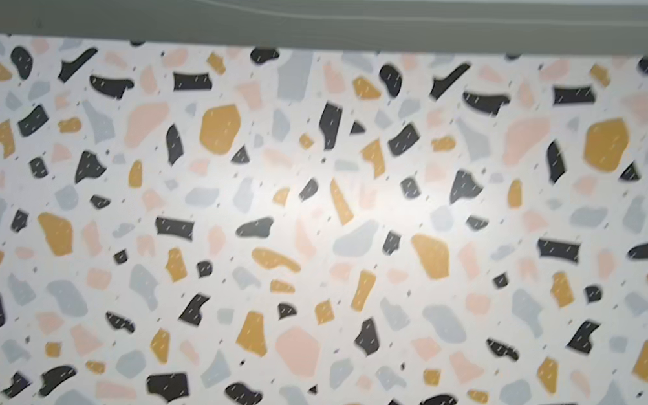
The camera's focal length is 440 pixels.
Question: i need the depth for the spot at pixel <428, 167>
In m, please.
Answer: 0.553 m

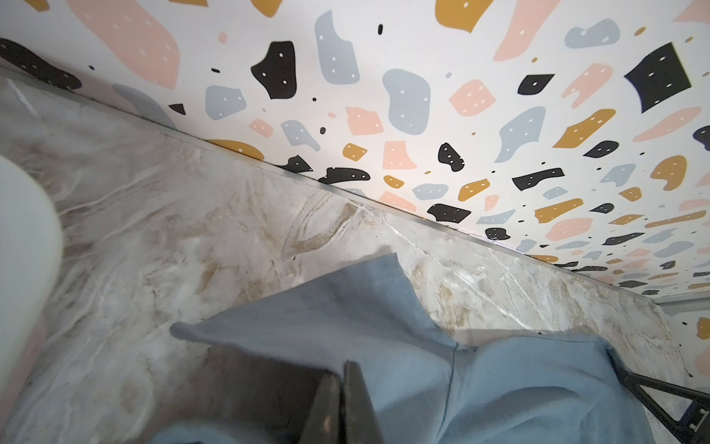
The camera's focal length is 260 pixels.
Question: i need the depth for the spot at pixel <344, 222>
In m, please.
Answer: 0.260 m

